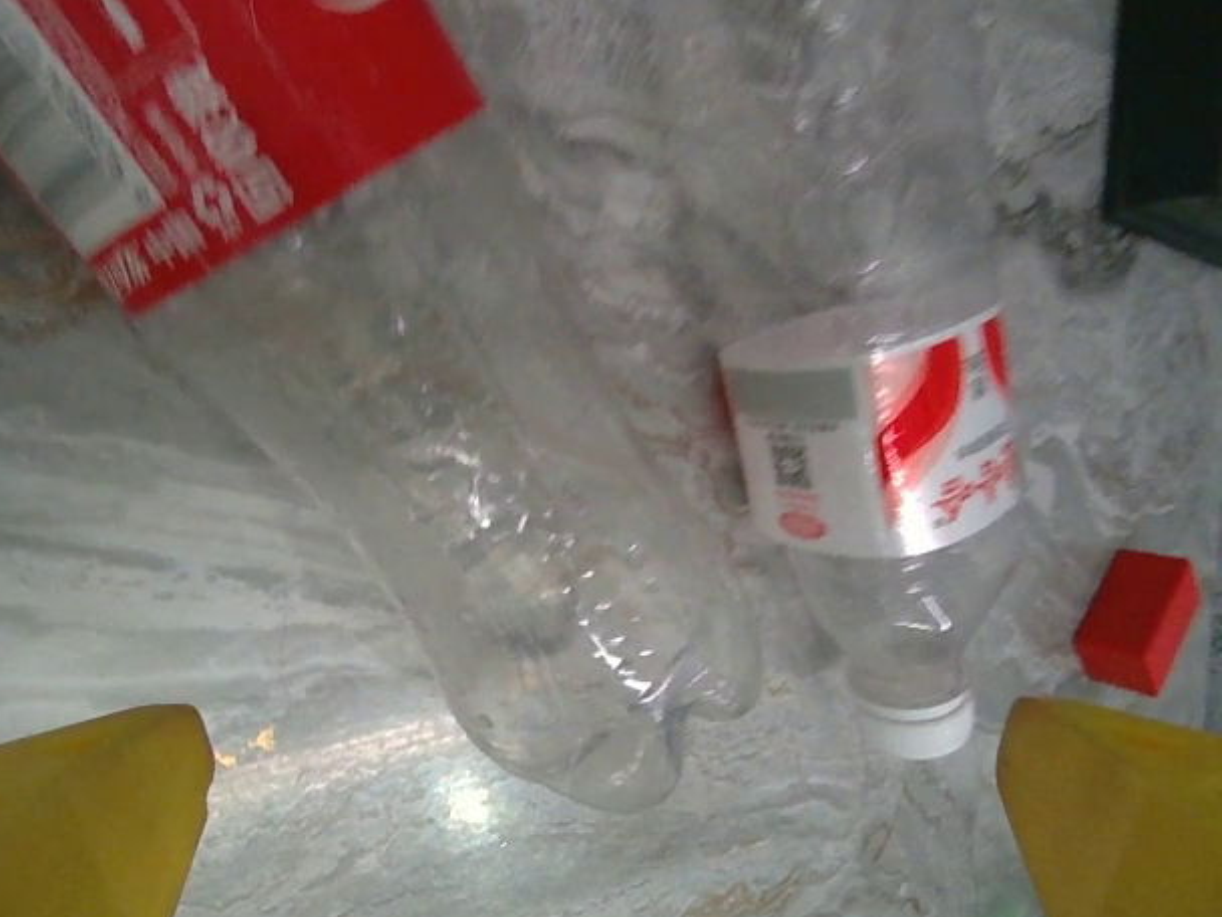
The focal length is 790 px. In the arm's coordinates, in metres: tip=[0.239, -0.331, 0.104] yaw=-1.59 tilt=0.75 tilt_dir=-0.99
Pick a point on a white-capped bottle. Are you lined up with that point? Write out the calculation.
White-capped bottle: at (881, 471)
Going straight down, the gripper lands at: (344, 604)
Gap right in the picture ≈ 0.100 m
Gap up in the picture ≈ 0.026 m
Picture right, in the arm's axes = (cos(yaw), sin(yaw)) = (cos(-1.59), sin(-1.59)) = (-0.019, -1.000)
Picture up, in the arm's axes = (-sin(yaw), cos(yaw)) = (1.000, -0.019)
Move = gap right * picture right + gap up * picture up = 0.100 * (-0.019, -1.000) + 0.026 * (1.000, -0.019) = (0.024, -0.100) m
New position = tip + move = (0.239, -0.331) + (0.024, -0.100) = (0.263, -0.431) m
Distance to move = sqrt(0.024^2 + (-0.100)^2) = 0.103 m
Lined up (within 0.02 m)? 0.103 >= 0.02, so no
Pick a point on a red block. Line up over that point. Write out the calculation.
Red block: at (1140, 618)
Going straight down, the gripper lands at: (344, 604)
Gap right in the picture ≈ 0.349 m
Gap up in the picture ≈ -0.054 m
Picture right, in the arm's axes = (cos(yaw), sin(yaw)) = (cos(-1.59), sin(-1.59)) = (-0.019, -1.000)
Picture up, in the arm's axes = (-sin(yaw), cos(yaw)) = (1.000, -0.019)
Move = gap right * picture right + gap up * picture up = 0.349 * (-0.019, -1.000) + (-0.054) * (1.000, -0.019) = (-0.061, -0.348) m
New position = tip + move = (0.239, -0.331) + (-0.061, -0.348) = (0.178, -0.679) m
Distance to move = sqrt((-0.061)^2 + (-0.348)^2) = 0.353 m
Lined up already (within 0.02 m)? 0.353 >= 0.02, so no
